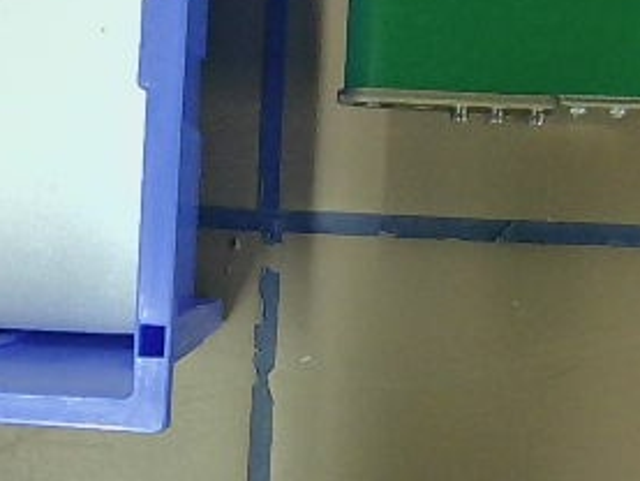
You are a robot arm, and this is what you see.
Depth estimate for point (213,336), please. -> Maybe 47.8 centimeters.
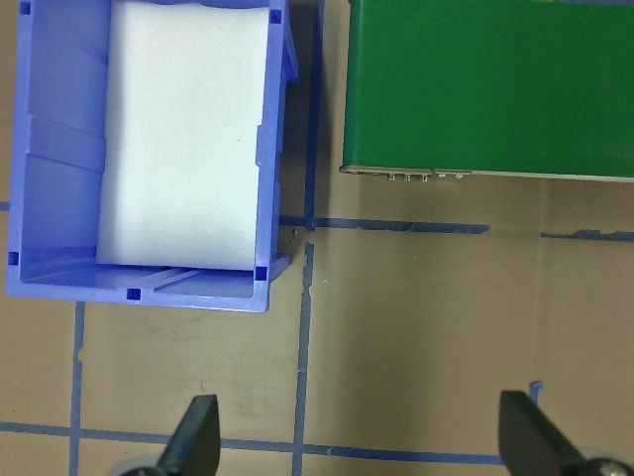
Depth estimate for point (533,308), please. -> Maybe 46.8 centimeters.
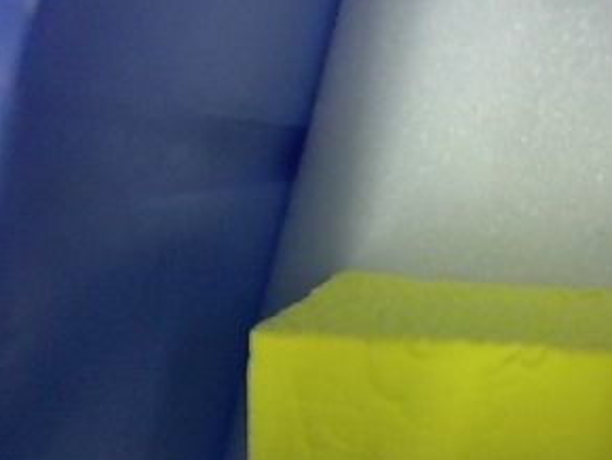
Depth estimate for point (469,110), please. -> Maybe 18.8 centimeters.
